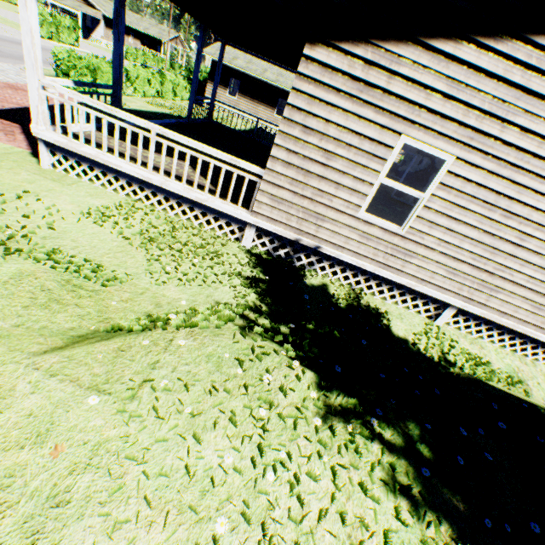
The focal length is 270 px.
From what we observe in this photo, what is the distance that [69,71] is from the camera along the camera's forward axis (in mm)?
14820

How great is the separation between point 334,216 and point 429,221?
1.87 meters

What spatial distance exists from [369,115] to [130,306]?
16.3 ft

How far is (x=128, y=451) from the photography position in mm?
2092

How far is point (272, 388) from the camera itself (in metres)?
2.82

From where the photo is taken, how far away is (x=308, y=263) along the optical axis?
6.88m

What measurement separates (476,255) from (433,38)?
392 cm

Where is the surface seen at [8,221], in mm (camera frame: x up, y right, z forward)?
(832, -4326, 4473)

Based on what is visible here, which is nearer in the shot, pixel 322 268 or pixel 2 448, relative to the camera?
pixel 2 448

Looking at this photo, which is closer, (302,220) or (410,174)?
(302,220)

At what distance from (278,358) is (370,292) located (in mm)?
4192

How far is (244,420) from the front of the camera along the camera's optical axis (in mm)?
2521

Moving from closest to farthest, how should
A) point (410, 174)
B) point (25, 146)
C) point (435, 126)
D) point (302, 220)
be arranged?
point (435, 126)
point (302, 220)
point (25, 146)
point (410, 174)

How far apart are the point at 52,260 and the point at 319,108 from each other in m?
4.86

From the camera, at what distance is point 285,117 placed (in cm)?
495

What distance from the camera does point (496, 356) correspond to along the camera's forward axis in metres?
6.34

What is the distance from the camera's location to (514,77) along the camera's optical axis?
4.16 metres

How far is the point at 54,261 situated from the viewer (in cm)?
381

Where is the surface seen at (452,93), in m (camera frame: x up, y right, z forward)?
(2.88, 2.90, 4.38)

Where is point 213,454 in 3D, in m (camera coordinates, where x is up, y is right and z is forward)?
(-1.49, -0.49, 2.24)

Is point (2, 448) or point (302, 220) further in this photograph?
point (302, 220)

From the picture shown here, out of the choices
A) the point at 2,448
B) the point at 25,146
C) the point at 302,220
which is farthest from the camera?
the point at 25,146

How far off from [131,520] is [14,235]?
375 centimetres
